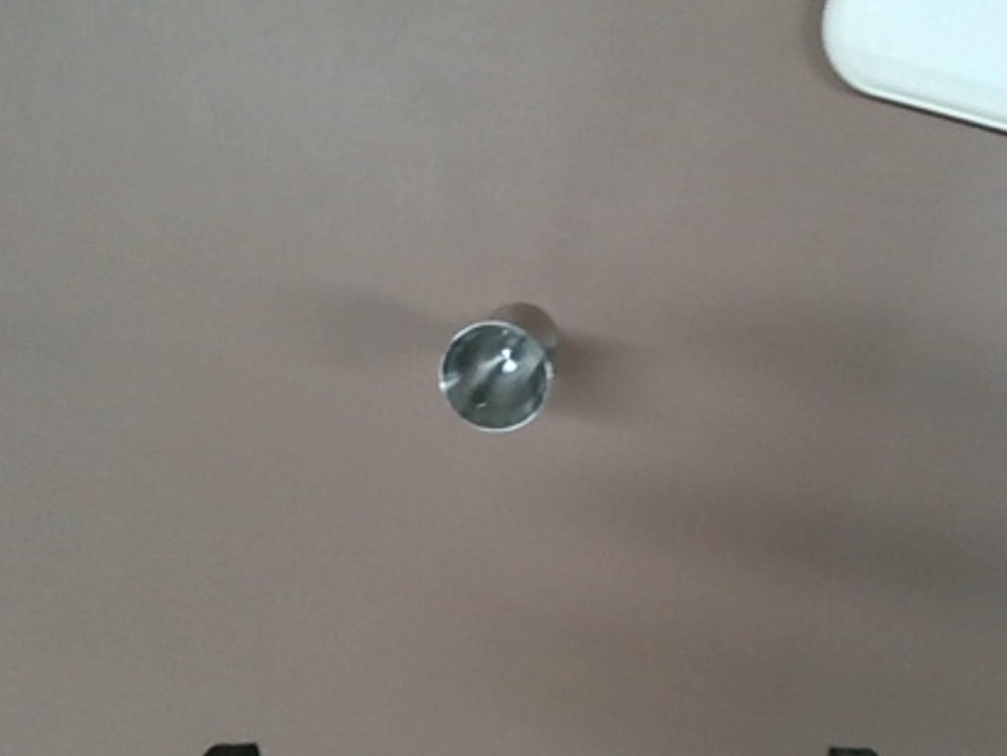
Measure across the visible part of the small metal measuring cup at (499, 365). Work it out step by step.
True size ≈ 4.9 cm
Opposite edges: (441, 358), (553, 373)
Size in the image = √((553 - 441)² + (373 - 358)²) = 113 px
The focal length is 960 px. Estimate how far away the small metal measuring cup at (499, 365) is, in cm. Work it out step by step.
Depth = focal length · true size / size in the image = 960 · 4.9 / 113 = 41.6 cm
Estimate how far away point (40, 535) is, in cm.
54.9
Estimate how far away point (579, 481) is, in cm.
54.0
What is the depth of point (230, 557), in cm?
55.2
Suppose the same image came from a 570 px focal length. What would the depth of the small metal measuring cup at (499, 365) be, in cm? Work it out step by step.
Depth = focal length · true size / size in the image = 570 · 4.9 / 113 = 24.7 cm
